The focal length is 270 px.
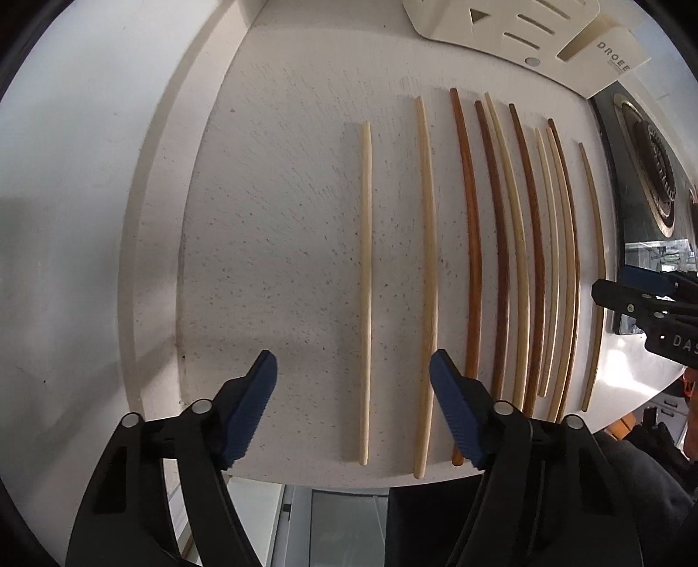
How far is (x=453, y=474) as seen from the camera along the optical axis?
0.15 metres

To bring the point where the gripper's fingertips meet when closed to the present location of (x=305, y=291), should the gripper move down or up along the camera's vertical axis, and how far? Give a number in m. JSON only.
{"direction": "up", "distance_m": 0.034}

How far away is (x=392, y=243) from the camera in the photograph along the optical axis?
147 millimetres

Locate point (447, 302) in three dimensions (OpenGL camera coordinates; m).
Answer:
(0.056, -0.008, -0.150)

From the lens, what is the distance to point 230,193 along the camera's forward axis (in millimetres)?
143

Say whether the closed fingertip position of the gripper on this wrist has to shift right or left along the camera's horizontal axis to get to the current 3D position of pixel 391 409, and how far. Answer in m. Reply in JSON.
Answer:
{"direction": "right", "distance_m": 0.024}

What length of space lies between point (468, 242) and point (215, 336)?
159 millimetres

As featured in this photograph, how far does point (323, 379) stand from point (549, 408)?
0.18 meters

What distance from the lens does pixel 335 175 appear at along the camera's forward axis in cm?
14.3

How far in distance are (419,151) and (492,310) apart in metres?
0.11

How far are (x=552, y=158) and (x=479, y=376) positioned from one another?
0.18 m

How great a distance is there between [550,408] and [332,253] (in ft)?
0.68

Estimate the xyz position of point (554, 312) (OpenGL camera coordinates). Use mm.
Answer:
(146, -17, -153)

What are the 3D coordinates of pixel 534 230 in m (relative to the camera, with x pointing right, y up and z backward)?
(0.128, 0.041, -0.153)

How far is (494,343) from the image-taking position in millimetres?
153

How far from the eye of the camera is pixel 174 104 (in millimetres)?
85

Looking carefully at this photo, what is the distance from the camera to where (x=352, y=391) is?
5.79 inches

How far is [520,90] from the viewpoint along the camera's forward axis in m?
0.15

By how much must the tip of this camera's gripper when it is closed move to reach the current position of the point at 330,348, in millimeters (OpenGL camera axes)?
(-11, 2, -15)

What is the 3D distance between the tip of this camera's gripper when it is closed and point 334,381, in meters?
0.03

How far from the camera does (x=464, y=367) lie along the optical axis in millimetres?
151

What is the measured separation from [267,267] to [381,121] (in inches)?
4.44
